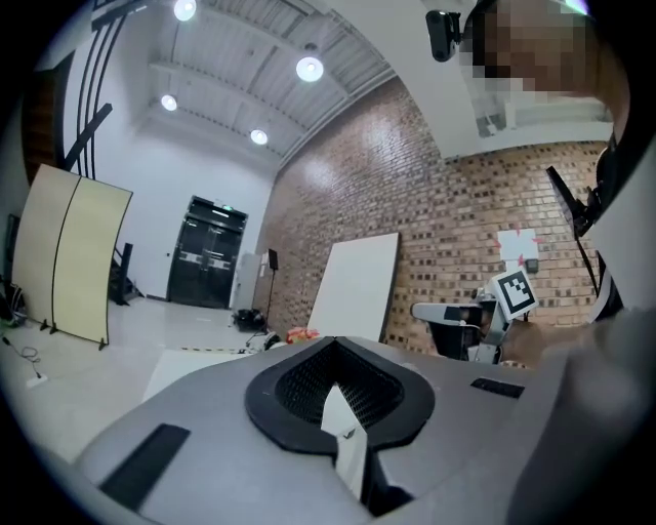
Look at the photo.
The z-distance from the camera to the point at (286, 306) is 2.67 m.
The point at (410, 349) is at a depth of 1.11 m.
The distance from the point at (262, 226) to the point at (246, 324) is 3.31 m.
The point at (262, 226) is at a depth of 4.98 m.
The point at (199, 266) is at a depth of 3.86 m.
Of the point at (256, 266) and the point at (246, 324), the more remote from the camera is the point at (256, 266).
